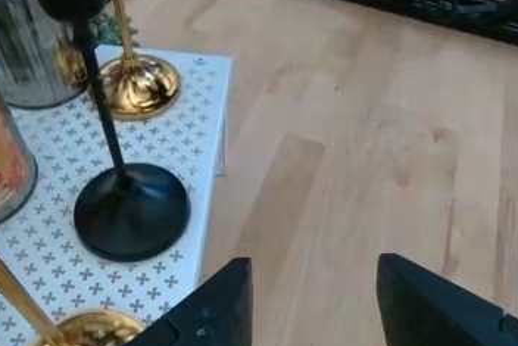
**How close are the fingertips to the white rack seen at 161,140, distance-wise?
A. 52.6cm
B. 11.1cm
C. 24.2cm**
C.

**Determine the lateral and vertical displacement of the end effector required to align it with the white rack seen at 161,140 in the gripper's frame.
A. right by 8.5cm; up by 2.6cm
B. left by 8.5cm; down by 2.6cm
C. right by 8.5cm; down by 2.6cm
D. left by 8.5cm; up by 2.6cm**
B.

